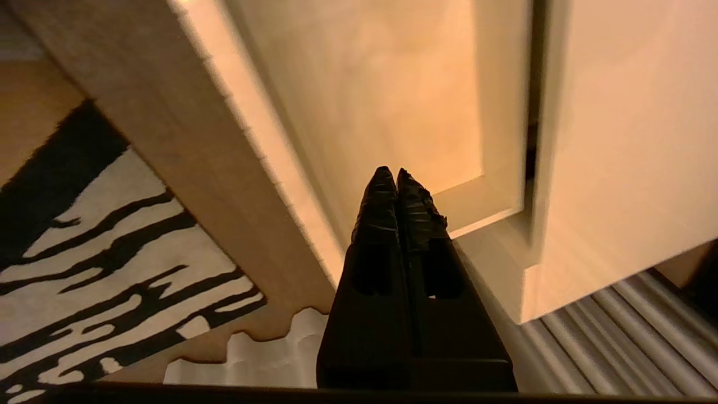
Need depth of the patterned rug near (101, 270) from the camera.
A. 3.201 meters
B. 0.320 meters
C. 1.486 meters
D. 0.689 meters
D.

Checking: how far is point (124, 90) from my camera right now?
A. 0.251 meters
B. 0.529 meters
B.

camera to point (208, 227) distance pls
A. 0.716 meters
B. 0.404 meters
A.

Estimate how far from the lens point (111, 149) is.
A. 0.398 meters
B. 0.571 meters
B.

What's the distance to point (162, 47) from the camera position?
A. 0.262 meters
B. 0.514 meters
B.

